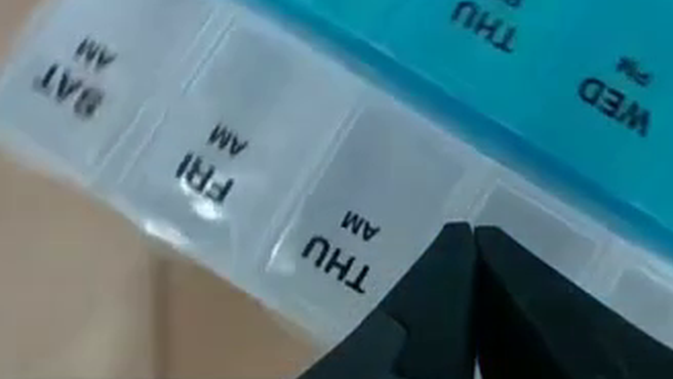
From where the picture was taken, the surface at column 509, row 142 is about 0.13 m away.
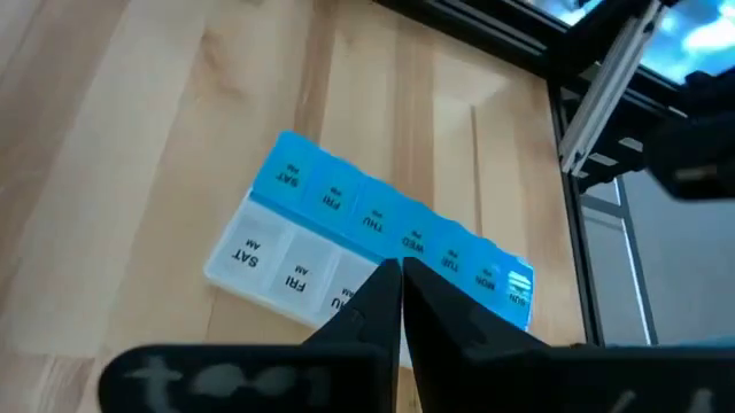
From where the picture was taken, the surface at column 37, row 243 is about 0.17 m away.
